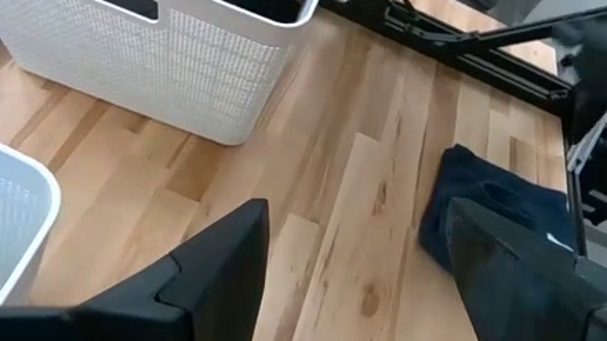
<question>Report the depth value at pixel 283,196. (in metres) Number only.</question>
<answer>0.492</answer>
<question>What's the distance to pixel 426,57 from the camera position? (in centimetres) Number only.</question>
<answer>68.3</answer>
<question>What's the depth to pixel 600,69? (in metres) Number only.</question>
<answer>0.368</answer>
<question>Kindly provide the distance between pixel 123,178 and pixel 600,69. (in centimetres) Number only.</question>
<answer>45.3</answer>
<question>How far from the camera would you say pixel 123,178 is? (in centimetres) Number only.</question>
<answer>45.2</answer>
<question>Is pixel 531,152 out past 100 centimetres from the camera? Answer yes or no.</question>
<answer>no</answer>
